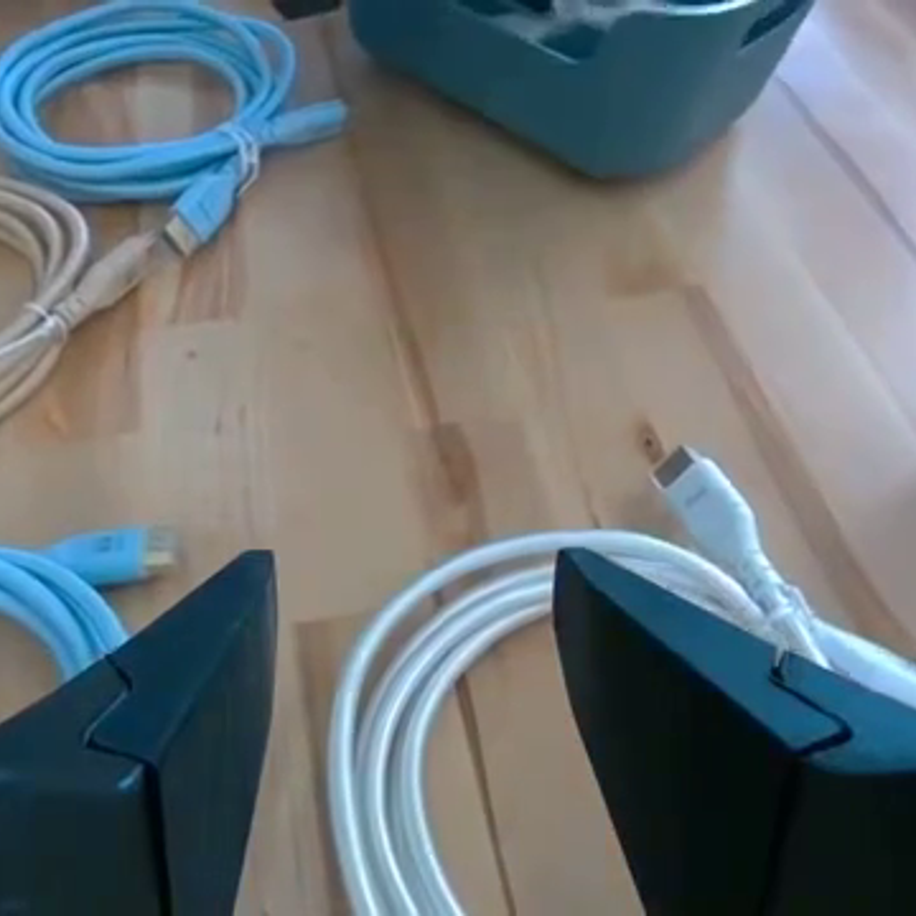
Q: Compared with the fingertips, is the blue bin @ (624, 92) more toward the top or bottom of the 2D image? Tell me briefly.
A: The blue bin @ (624, 92) is nearer the top of the 2D image than the fingertips.
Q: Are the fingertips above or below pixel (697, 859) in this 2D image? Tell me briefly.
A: The fingertips appear above pixel (697, 859) in the 2D image.
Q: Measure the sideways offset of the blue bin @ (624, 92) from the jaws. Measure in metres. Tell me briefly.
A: It's 0.089 meters right.
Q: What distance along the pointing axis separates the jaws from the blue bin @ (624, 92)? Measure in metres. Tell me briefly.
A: About 0.243 meters, forward only.
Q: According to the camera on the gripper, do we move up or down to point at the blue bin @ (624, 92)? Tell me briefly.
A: Go up to aim at the blue bin @ (624, 92).
